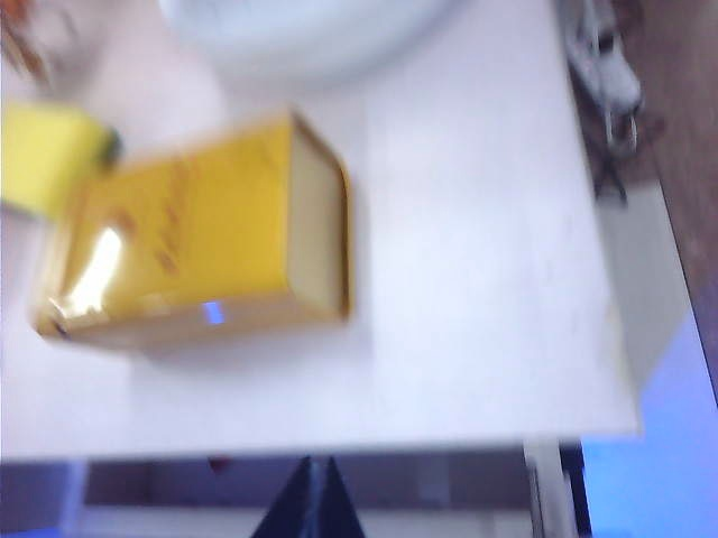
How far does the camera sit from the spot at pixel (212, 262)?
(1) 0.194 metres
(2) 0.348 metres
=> (1) 0.194 metres
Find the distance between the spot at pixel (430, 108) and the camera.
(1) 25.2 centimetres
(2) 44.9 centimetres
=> (1) 25.2 centimetres
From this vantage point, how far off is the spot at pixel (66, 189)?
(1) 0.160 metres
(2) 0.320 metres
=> (2) 0.320 metres
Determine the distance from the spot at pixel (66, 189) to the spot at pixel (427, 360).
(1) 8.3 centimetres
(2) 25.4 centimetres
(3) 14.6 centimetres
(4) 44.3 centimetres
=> (2) 25.4 centimetres
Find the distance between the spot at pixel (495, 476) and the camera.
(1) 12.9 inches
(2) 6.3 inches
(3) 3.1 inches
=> (1) 12.9 inches
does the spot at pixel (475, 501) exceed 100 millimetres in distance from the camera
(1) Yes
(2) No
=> (1) Yes
